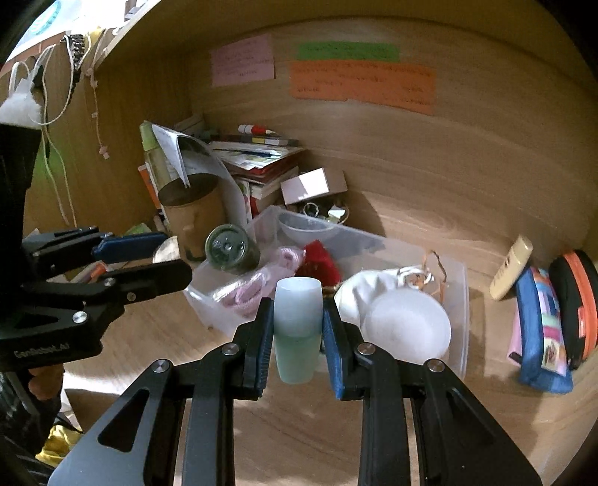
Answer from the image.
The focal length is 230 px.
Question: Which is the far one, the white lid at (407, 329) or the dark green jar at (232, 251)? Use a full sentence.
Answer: Ranking the white lid at (407, 329) and the dark green jar at (232, 251) by depth, the farther comes out as the dark green jar.

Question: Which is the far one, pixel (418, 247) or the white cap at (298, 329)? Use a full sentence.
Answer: Ranking pixel (418, 247) and the white cap at (298, 329) by depth, the farther comes out as pixel (418, 247).

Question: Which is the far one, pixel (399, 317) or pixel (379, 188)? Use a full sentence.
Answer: Ranking pixel (399, 317) and pixel (379, 188) by depth, the farther comes out as pixel (379, 188).

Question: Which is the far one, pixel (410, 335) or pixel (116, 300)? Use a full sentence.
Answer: Ranking pixel (410, 335) and pixel (116, 300) by depth, the farther comes out as pixel (410, 335).

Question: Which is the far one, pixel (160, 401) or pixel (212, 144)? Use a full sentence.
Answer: Ranking pixel (160, 401) and pixel (212, 144) by depth, the farther comes out as pixel (212, 144).

